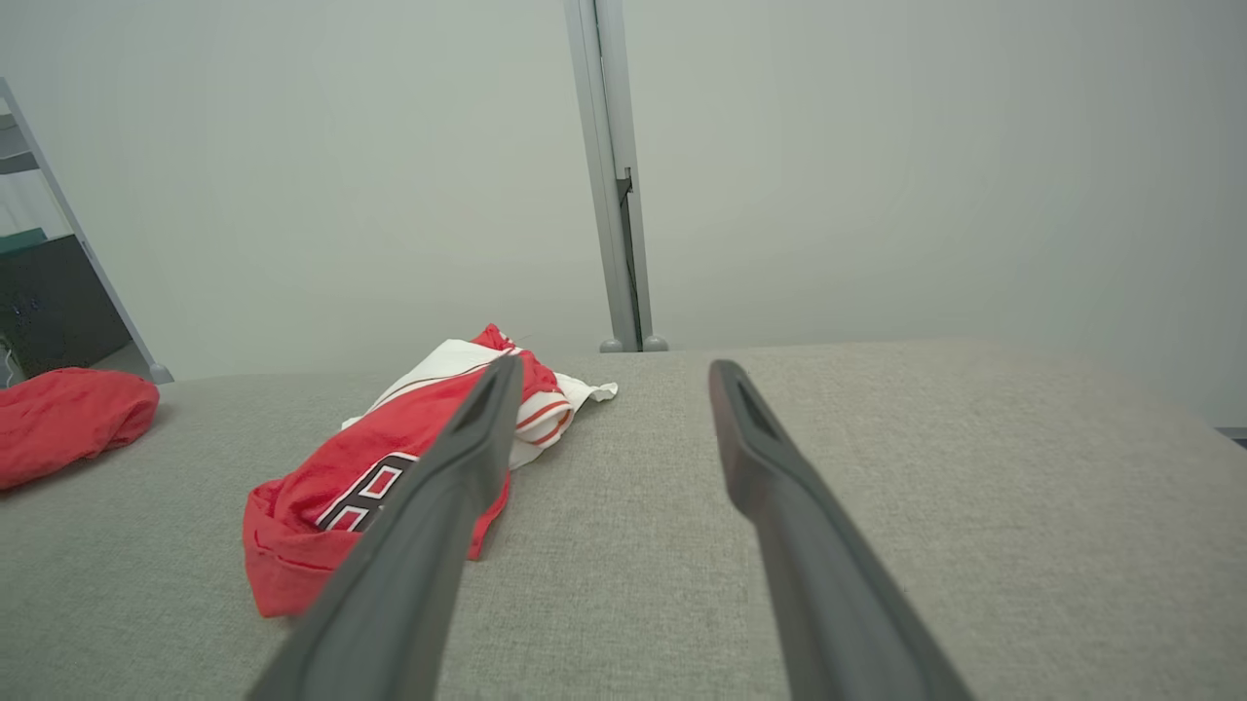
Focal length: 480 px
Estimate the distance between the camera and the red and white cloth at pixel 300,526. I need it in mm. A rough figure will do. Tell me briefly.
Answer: Approximately 226 millimeters.
